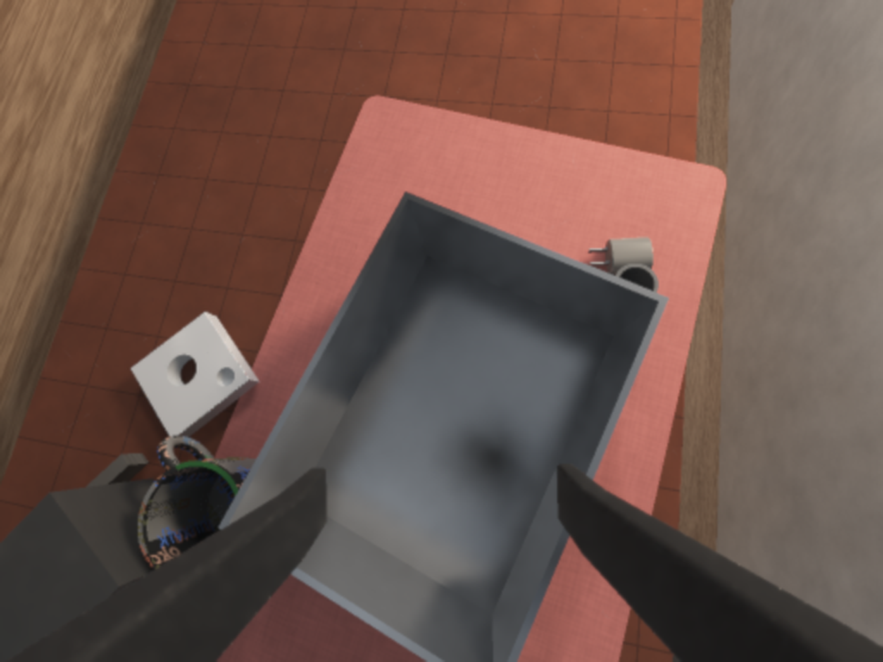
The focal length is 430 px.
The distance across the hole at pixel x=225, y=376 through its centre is 17 millimetres.
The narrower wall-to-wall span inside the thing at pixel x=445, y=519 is 177 millimetres.
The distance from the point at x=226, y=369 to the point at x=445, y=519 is 232 millimetres.
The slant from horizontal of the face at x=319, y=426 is 90 degrees.
